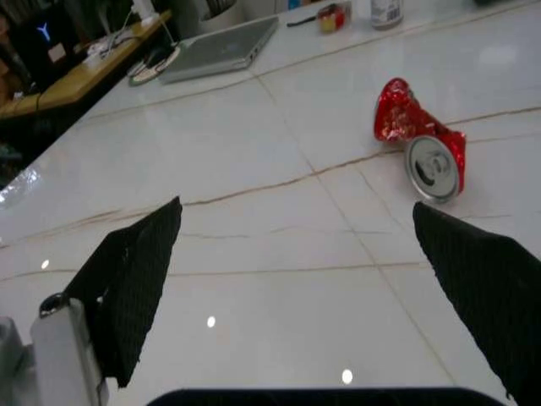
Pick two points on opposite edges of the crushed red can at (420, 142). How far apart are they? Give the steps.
Physical size ~ 10.9 cm
Edges: (378, 99), (463, 185)
Apparent size = sqrt((463 - 378)**2 + (185 - 99)**2) = 121 px
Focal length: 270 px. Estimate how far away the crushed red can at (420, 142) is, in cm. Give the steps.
Distance from the camera = focal length * physical size / apparent size = 270 * 10.9 / 121 = 24.3 cm
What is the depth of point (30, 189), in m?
0.667
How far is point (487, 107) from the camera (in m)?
0.306
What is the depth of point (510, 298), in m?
0.073
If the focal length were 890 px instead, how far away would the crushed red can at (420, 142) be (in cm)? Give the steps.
Distance from the camera = focal length * physical size / apparent size = 890 * 10.9 / 121 = 80.2 cm
